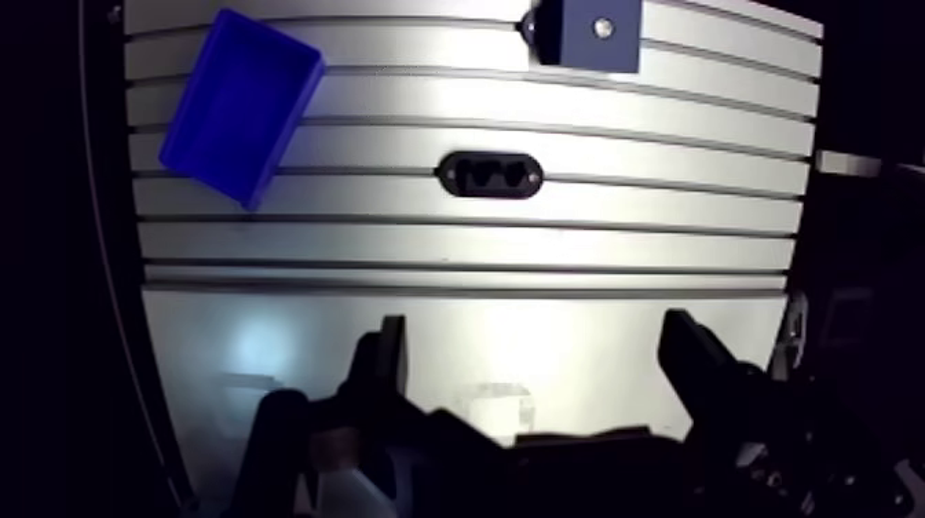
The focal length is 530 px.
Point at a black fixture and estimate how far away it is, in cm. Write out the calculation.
Pixel: (492, 175)
Edges: (434, 172), (544, 177)
Size in pixels = √((544 − 434)² + (177 − 172)²) = 110 px
Physical size ≈ 11.0 cm
Depth = focal length × physical size / size in pixels = 530 × 11.0 / 110 = 53.0 cm
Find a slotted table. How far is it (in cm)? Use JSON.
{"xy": [454, 296], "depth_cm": 55.6}
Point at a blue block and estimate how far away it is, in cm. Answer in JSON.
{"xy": [591, 33], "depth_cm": 41.2}
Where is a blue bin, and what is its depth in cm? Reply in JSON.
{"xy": [240, 106], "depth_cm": 48.3}
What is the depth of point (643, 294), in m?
0.578
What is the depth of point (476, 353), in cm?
58.0
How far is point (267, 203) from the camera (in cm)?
52.1
